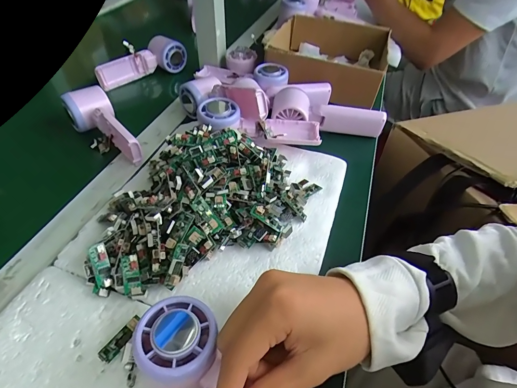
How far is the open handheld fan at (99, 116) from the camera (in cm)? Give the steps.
Edges: (84, 88), (136, 165)
Actual size ≈ 13.0 cm
Size in the image = √((136 − 84)² + (165 − 88)²) = 93 px
Focal length ≈ 310 px
Depth = focal length × actual size / size in the image = 310 × 13.0 / 93 = 43.3 cm
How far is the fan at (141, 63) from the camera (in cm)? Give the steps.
Edges: (94, 72), (185, 48)
Actual size ≈ 17.3 cm
Size in the image = √((185 − 94)² + (72 − 48)²) = 94 px
Depth = focal length × actual size / size in the image = 310 × 17.3 / 94 = 57.1 cm
